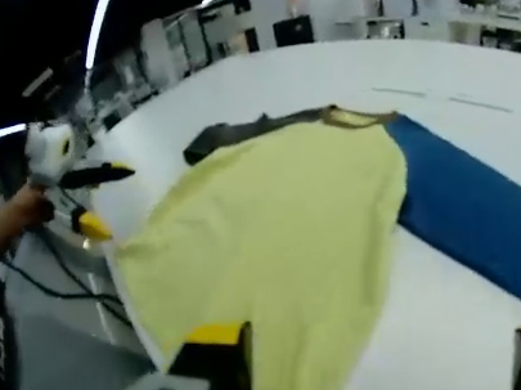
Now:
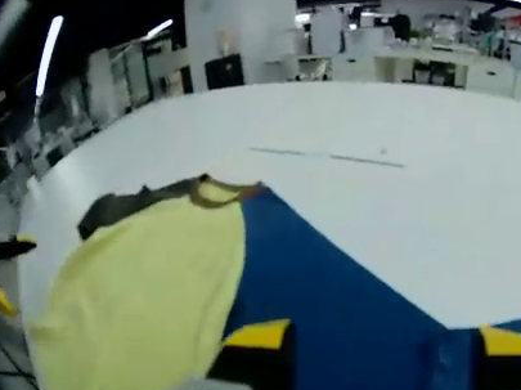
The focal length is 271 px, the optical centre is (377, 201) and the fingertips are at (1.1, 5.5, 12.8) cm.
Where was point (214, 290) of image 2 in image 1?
[383, 184]
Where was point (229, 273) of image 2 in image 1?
[394, 173]
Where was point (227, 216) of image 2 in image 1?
[373, 134]
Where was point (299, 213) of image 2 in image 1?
[439, 135]
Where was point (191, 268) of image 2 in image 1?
[347, 171]
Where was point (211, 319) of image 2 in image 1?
[389, 205]
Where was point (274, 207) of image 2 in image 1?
[416, 130]
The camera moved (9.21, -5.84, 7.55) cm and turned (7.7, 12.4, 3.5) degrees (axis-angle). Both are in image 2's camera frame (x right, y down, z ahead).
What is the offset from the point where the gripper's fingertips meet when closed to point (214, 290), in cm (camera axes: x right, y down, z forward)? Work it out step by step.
In image 1: (383, 184)
Lens distortion: too large to triangulate
Depth by eye ~ 20.3 cm
Right of the camera ~ -14.8 cm
Down from the camera ~ 8.1 cm
From the fingertips = (right, down, depth) - fingertips = (-14.8, 8.1, 20.3) - (1.1, 5.5, 12.8) = (-15.9, 2.6, 7.5) cm
Between the fingers? no
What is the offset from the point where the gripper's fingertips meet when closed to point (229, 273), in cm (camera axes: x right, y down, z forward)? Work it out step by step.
In image 1: (394, 173)
Lens distortion: too large to triangulate
Depth by eye ~ 21.9 cm
Right of the camera ~ -13.8 cm
Down from the camera ~ 6.8 cm
From the fingertips = (right, down, depth) - fingertips = (-13.8, 6.8, 21.9) - (1.1, 5.5, 12.8) = (-14.9, 1.3, 9.1) cm
Between the fingers? no
